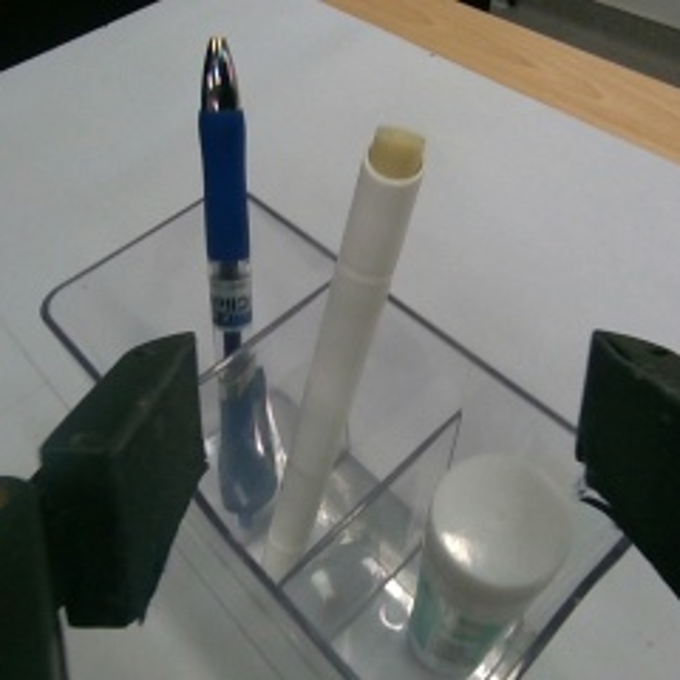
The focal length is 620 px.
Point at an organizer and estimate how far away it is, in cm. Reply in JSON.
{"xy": [106, 284], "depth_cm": 15.4}
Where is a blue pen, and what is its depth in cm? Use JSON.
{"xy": [225, 213], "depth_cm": 15.8}
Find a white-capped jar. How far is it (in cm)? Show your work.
Location: (480, 553)
Opposite edges: (423, 553), (554, 579)
Span in the image = √((554 - 423)² + (579 - 553)²) = 134 px
True span ≈ 2.3 cm
Depth = focal length × true span / span in the image = 620 × 2.3 / 134 = 10.6 cm
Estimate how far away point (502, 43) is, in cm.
42.9
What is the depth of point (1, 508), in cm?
6.3
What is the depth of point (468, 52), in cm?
42.5
